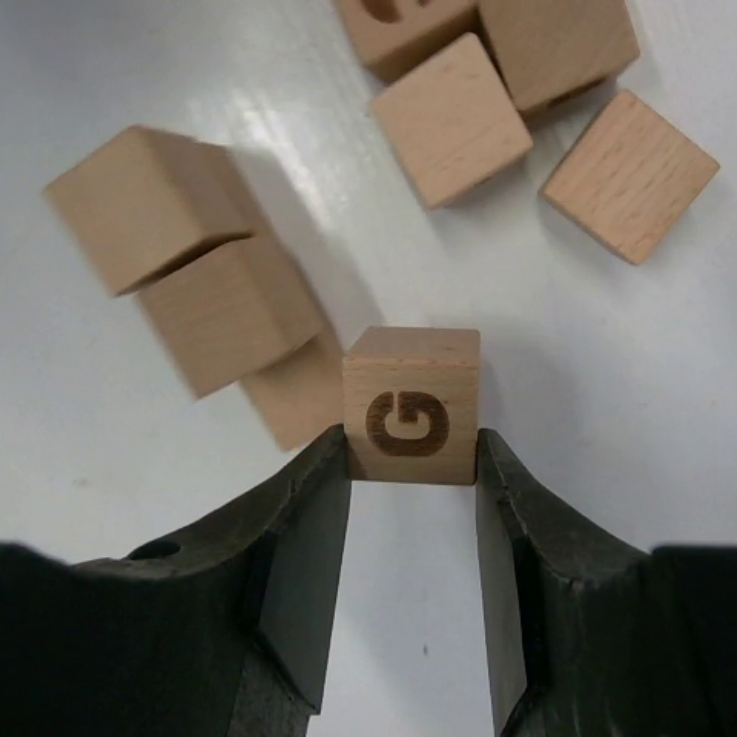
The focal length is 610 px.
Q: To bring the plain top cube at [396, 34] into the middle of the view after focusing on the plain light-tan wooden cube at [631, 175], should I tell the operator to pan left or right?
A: left
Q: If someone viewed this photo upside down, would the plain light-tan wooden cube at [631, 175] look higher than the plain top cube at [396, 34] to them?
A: yes
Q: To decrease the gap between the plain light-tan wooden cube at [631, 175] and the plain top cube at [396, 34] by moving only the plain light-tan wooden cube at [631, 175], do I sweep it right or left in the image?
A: left
